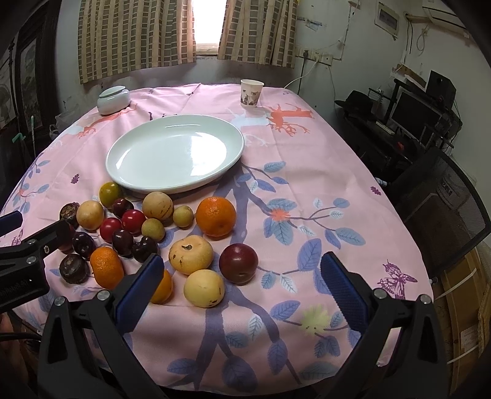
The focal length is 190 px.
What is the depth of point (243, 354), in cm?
12.0
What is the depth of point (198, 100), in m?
0.561
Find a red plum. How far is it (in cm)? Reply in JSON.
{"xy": [238, 263], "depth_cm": 16.7}
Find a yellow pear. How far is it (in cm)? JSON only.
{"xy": [204, 288], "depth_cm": 14.7}
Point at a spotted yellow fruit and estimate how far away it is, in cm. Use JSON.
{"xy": [191, 254], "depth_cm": 17.2}
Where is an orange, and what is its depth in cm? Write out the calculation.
Position in the image: (215, 217)
Edge pixels: (211, 238), (219, 197)
Size in pixels = sqrt((219 - 211)^2 + (238 - 197)^2) = 42 px
Physical size ≈ 4.8 cm
Depth = focal length * physical size / size in pixels = 190 * 4.8 / 42 = 21.7 cm
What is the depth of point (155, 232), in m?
0.198
